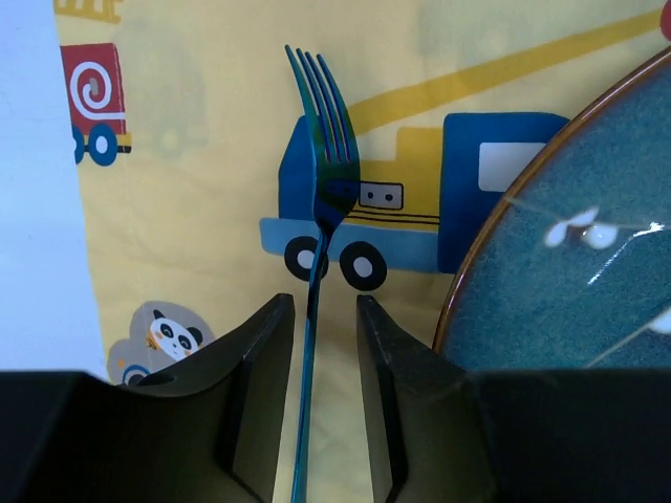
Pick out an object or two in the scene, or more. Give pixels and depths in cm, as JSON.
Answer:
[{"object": "blue fork", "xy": [320, 157], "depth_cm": 13.7}, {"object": "plate", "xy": [566, 272], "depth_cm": 10.9}]

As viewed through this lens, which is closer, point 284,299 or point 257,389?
point 257,389

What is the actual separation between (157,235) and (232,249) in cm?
4.0

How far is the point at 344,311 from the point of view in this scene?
155mm

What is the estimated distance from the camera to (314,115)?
0.138m

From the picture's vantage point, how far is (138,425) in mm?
42

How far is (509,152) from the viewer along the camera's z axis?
0.403 feet

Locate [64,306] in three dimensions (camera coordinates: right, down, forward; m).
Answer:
(-0.147, 0.026, 0.217)

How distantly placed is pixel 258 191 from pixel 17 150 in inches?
5.65

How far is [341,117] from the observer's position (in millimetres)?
137

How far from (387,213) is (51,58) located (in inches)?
6.71

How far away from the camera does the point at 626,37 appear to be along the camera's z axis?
0.350 feet

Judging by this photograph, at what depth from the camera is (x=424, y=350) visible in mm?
91

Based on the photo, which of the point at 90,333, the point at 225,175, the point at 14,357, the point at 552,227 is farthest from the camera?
the point at 14,357

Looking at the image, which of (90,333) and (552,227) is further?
(90,333)

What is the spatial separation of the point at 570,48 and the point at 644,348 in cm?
8.6

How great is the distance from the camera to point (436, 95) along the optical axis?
127mm

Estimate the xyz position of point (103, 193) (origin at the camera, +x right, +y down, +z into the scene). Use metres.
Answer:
(-0.109, -0.030, 0.189)
